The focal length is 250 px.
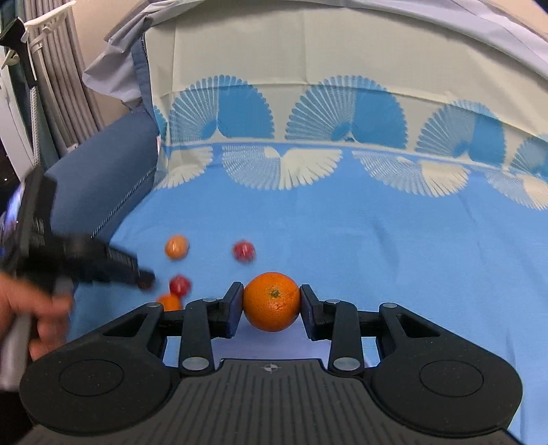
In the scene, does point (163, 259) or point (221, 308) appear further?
point (163, 259)

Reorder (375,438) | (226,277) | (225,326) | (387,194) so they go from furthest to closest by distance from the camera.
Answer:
(387,194) → (226,277) → (225,326) → (375,438)

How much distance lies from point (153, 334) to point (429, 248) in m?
0.38

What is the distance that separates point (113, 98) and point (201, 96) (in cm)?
57.8

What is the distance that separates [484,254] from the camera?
11.72 inches

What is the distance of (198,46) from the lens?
1.537 feet

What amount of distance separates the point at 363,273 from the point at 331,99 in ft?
1.25

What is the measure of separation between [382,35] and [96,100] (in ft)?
3.45

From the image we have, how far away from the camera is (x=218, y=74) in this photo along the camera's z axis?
500mm

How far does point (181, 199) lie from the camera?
51.3 cm

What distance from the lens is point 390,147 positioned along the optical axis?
1.704 feet

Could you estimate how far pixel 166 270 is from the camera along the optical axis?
370 millimetres

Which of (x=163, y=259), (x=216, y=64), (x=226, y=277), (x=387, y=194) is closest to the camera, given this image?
(x=226, y=277)

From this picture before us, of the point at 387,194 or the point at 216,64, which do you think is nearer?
the point at 387,194

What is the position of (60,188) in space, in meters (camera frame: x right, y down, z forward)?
(-0.381, -0.074, 0.339)

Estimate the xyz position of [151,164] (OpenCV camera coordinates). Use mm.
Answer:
(-296, -160, 566)

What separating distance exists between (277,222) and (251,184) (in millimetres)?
129

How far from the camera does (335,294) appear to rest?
0.31m

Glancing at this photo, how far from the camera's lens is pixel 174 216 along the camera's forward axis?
469 mm

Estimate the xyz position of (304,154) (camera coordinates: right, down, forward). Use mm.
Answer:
(72, -165, 546)

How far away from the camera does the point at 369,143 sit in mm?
528

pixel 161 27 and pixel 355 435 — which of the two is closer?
pixel 355 435

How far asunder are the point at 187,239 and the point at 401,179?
0.42m
